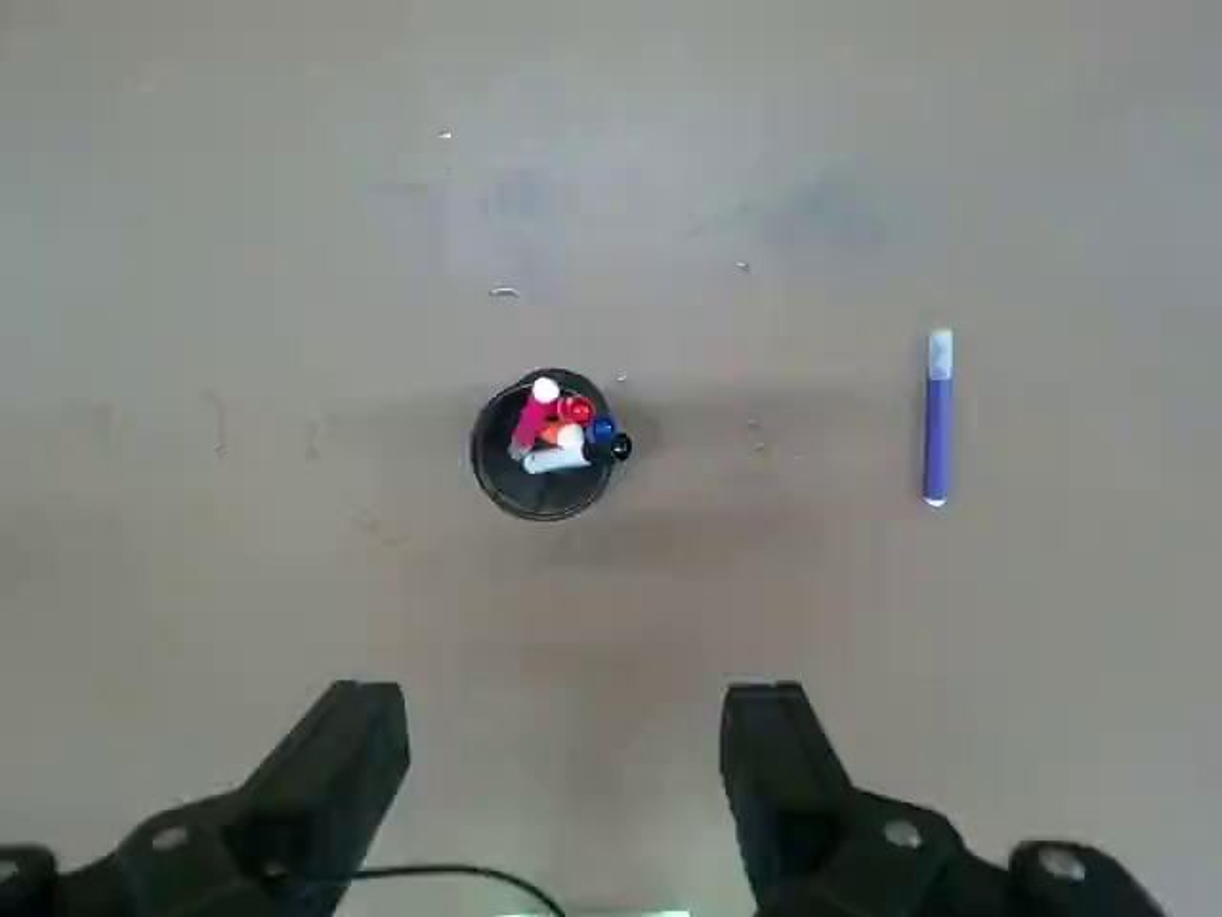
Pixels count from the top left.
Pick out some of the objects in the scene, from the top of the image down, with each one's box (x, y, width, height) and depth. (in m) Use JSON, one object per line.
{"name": "blue marker", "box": [924, 329, 29, 179], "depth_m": 0.551}
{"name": "pink marker", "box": [510, 376, 49, 84], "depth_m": 0.427}
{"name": "red marker", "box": [556, 395, 38, 31], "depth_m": 0.419}
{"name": "blue marker", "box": [586, 415, 33, 30], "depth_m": 0.417}

